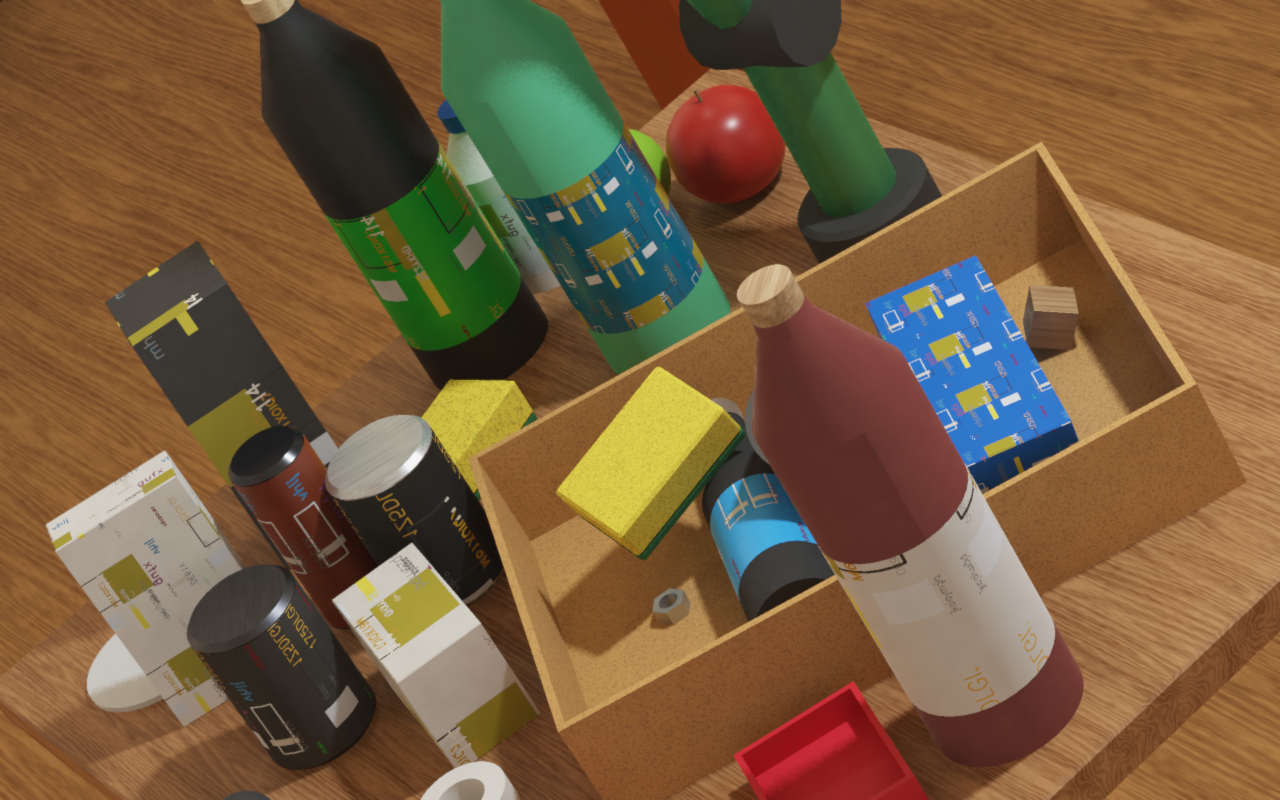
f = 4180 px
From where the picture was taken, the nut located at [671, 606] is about 8 feet away.
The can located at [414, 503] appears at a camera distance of 8 feet.
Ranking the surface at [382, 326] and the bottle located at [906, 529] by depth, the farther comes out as the surface at [382, 326].
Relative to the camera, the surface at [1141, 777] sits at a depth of 11 feet.
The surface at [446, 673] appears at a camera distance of 8 feet.
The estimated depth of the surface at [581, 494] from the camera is 8 feet.
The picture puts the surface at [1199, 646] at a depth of 7 feet.
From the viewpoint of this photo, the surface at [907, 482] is 7 feet away.
